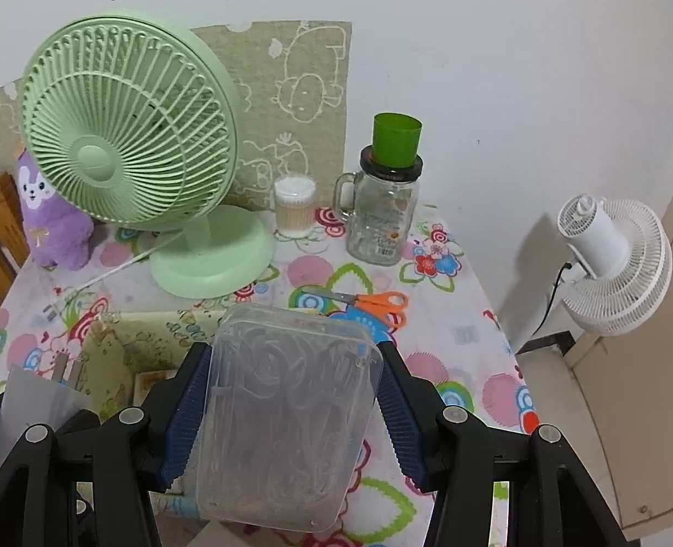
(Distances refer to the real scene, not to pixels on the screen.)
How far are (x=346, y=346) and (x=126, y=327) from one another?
22.4 cm

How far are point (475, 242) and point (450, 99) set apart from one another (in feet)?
1.05

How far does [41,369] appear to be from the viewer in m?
0.28

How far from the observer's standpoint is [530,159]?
53.4cm

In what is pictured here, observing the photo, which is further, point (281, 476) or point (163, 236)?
point (163, 236)

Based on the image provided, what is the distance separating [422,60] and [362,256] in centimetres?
28.9

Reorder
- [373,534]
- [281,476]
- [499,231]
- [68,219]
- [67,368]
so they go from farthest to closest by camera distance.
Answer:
[499,231]
[68,219]
[67,368]
[373,534]
[281,476]

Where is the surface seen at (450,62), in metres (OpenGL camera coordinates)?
(0.174, 0.297, -0.395)

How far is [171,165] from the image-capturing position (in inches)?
8.48

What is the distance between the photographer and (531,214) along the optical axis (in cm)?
63.6

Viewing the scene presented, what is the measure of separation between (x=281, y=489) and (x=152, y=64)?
0.24 m

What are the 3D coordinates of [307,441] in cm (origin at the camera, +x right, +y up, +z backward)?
(-0.8, -5.7, -10.5)

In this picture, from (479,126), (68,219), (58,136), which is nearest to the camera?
(58,136)

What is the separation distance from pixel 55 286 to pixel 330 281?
0.40 metres

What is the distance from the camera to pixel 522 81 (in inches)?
16.64

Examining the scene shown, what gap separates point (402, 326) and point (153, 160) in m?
0.30

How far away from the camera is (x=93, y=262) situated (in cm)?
40.5

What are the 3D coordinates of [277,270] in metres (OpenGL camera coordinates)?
(-0.074, 0.004, -0.424)

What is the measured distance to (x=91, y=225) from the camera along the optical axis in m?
0.39

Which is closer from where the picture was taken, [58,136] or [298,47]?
[58,136]

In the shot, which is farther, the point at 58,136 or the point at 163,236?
the point at 163,236

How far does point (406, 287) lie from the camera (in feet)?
1.38

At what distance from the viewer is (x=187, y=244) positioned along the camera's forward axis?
40.8 centimetres
